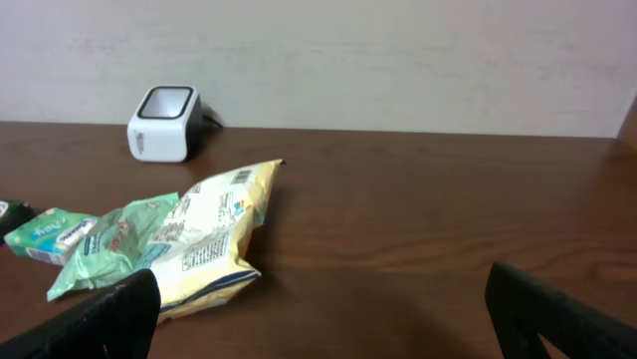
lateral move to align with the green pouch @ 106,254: 0.181 metres to the left
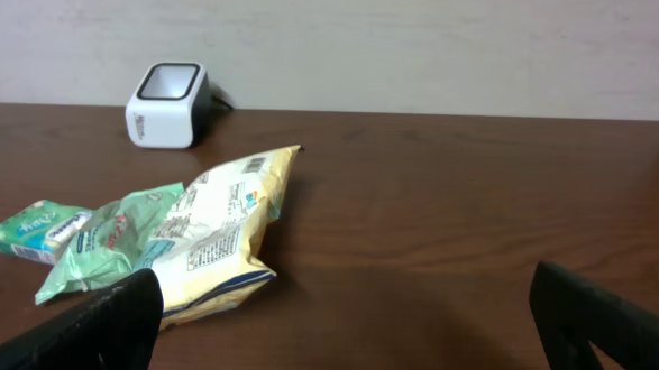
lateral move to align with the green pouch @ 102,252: 0.181 metres to the left
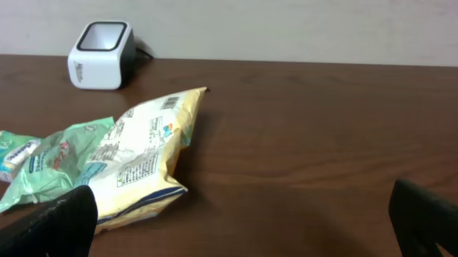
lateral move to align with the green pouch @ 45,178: 0.183 metres to the left
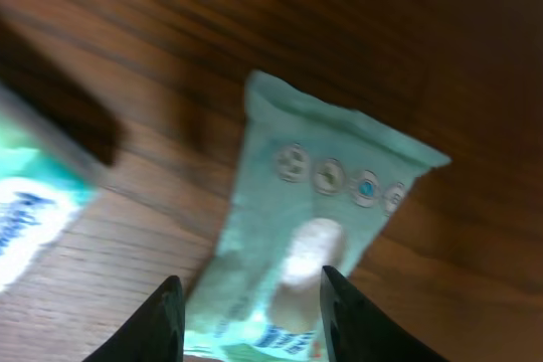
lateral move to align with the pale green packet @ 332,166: 0.042 metres to the right
